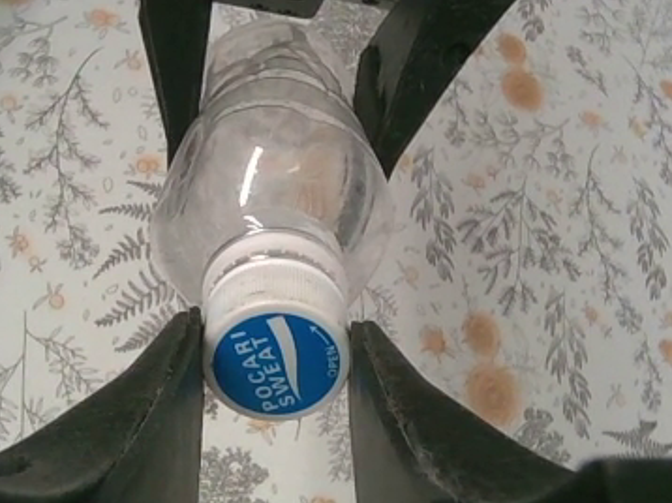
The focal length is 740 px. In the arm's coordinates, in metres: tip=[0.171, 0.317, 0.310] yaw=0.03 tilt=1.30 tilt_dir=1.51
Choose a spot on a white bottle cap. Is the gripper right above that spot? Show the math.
White bottle cap: at (274, 301)
Spot straight below the gripper: (280, 335)
Gap right in the image ≈ -0.005 m
Gap up in the image ≈ 0.002 m
Image right, in the arm's axes = (cos(yaw), sin(yaw)) = (cos(0.03), sin(0.03)) = (1.000, 0.030)
Image up, in the arm's axes = (-sin(yaw), cos(yaw)) = (-0.030, 1.000)
Move = gap right × image right + gap up × image up = -0.005 × (1.000, 0.030) + 0.002 × (-0.030, 1.000) = (-0.005, 0.002) m
New position = tip + move = (0.171, 0.317) + (-0.005, 0.002) = (0.166, 0.319) m
Distance to move = √((-0.005)² + 0.002²) = 0.005 m
Lined up (within 0.02 m)? 0.005 < 0.02, so yes
